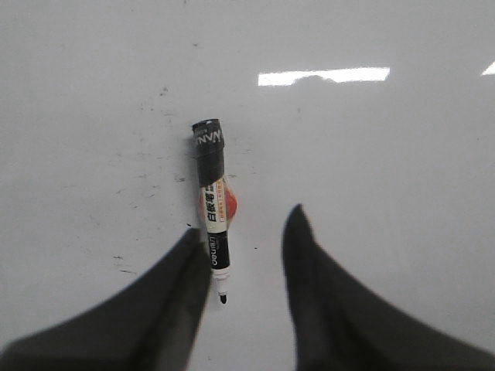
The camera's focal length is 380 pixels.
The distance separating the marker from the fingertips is 0.158 m.
